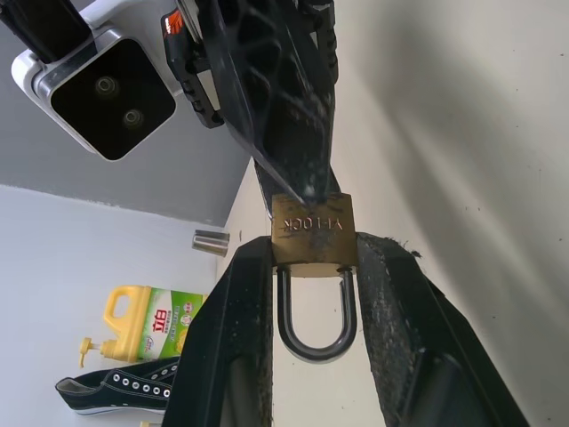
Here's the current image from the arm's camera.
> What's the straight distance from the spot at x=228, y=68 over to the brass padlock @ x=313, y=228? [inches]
1.8 in.
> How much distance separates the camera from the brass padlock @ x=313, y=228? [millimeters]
96 mm.
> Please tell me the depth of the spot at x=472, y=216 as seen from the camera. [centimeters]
15.8 cm.
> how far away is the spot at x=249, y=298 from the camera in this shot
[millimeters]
69 mm.
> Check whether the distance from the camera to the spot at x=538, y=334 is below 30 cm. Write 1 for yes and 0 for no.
1
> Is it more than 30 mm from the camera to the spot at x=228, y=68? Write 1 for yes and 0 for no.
1
